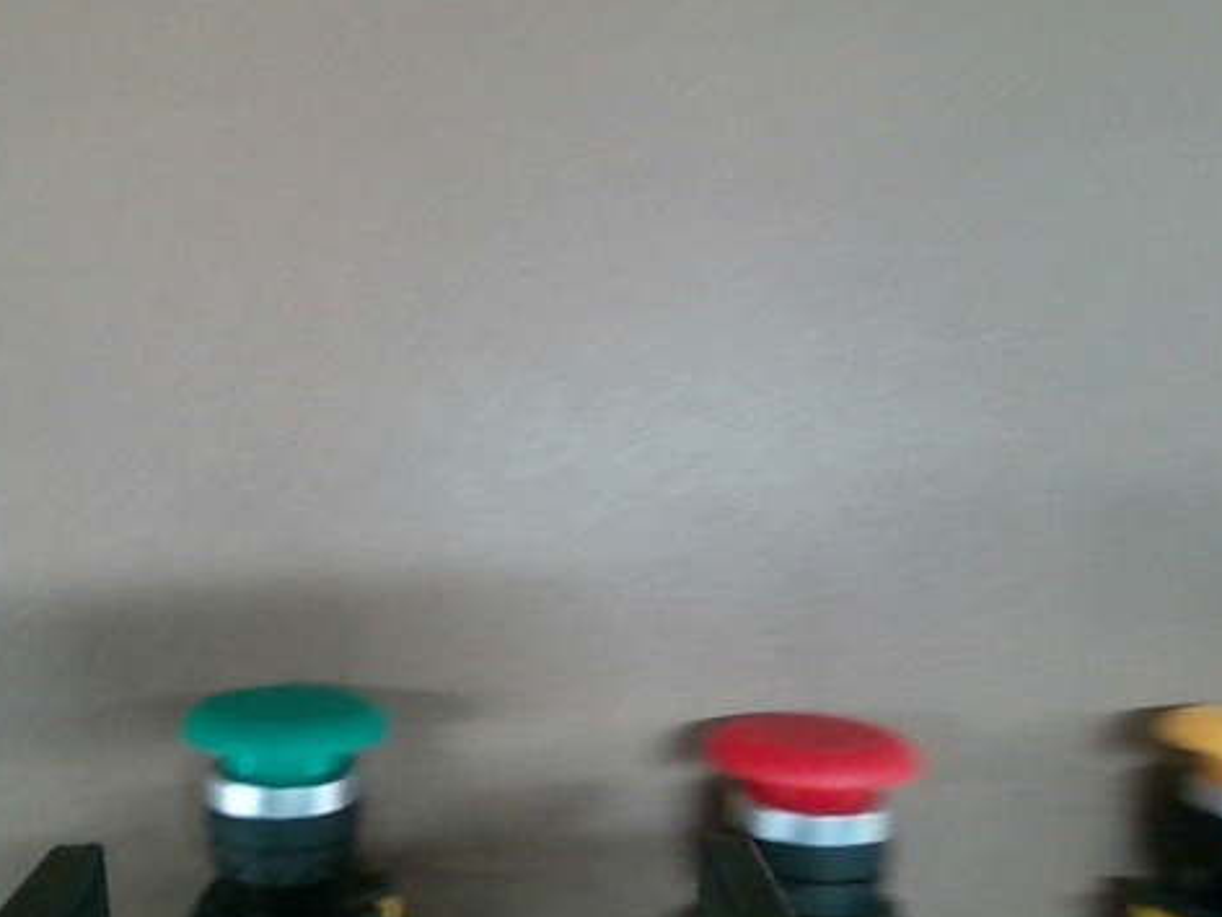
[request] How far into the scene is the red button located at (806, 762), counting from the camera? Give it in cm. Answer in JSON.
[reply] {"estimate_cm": 18.0}
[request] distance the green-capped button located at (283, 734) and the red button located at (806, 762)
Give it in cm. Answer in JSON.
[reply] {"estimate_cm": 9.4}
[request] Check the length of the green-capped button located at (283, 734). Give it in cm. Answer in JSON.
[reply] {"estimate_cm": 3.6}
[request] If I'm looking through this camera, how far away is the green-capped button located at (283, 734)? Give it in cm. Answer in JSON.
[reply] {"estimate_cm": 18.1}
